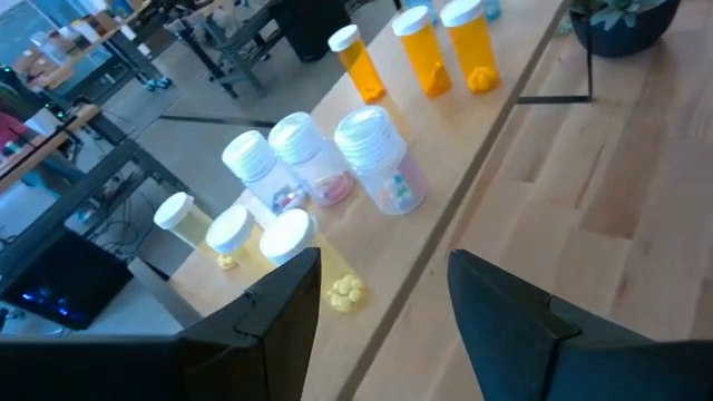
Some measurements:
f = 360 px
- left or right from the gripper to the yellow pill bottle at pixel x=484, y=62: right
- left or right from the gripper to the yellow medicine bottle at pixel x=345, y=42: left
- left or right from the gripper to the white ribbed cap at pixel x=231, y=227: left
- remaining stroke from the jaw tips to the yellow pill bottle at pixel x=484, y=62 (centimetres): 17.0
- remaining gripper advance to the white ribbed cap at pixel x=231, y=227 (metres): 0.071
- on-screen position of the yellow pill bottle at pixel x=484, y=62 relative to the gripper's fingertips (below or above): above
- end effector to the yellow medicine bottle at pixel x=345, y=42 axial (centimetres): 21.8
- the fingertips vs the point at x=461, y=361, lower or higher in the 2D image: higher
